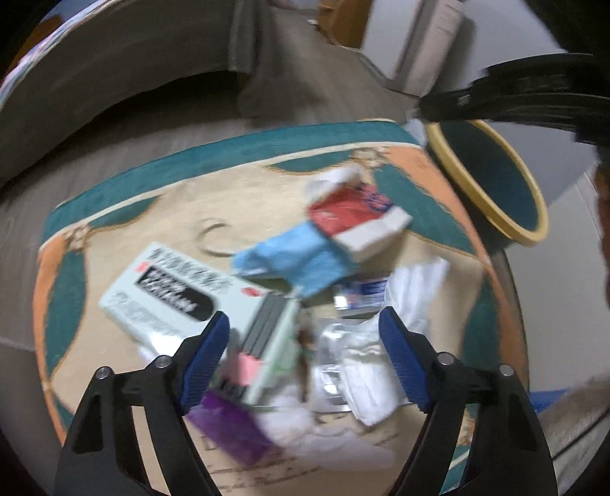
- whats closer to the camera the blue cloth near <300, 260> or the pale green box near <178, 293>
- the pale green box
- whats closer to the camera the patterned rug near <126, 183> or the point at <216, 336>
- the point at <216, 336>
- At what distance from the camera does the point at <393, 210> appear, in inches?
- about 7.5 in
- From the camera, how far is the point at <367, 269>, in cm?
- about 18.2 cm
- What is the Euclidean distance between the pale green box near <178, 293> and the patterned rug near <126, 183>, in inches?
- about 6.0 in
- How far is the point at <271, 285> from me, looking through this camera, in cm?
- about 17.0 cm
